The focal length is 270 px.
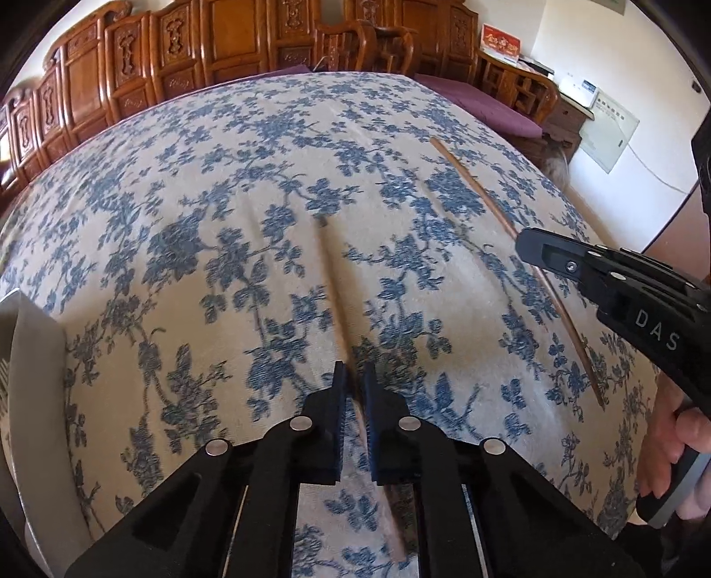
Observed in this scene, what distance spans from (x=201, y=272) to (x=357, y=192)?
0.128 meters

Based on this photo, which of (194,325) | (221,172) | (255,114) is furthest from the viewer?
(255,114)

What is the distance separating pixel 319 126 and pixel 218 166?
12.5 cm

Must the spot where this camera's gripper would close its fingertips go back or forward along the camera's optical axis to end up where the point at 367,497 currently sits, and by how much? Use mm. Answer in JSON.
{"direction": "back", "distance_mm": 29}

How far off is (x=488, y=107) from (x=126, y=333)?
108.3 cm

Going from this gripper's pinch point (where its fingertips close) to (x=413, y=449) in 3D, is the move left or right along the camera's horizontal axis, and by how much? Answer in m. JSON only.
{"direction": "right", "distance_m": 0.018}

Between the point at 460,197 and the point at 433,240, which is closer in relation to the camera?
the point at 433,240

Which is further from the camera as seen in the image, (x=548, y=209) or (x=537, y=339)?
(x=548, y=209)

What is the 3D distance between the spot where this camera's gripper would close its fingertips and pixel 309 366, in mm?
23

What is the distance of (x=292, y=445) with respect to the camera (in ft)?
0.229

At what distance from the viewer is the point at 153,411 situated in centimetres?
10.7

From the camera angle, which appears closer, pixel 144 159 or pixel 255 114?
pixel 144 159

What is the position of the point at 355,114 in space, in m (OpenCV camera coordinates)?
(0.001, -0.239, 0.289)

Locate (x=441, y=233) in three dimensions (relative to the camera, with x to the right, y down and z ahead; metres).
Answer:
(0.062, -0.050, 0.186)

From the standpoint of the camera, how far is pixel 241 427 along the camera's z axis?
112mm

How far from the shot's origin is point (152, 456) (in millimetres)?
95

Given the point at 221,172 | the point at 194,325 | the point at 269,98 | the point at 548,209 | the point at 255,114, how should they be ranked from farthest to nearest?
1. the point at 269,98
2. the point at 255,114
3. the point at 548,209
4. the point at 221,172
5. the point at 194,325

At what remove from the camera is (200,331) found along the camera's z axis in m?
0.134

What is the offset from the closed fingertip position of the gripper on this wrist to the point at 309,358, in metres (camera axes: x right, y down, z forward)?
(-0.023, -0.007, 0.003)

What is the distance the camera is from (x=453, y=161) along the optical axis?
24.5 cm

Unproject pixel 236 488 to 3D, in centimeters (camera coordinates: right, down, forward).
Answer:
(-3.4, 5.4, 6.0)

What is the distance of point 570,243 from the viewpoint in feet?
0.334

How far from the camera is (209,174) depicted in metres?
0.205

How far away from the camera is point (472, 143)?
0.932 feet

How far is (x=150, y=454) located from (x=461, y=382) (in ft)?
0.562

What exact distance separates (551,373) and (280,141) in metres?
0.307

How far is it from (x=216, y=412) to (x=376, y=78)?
611 millimetres
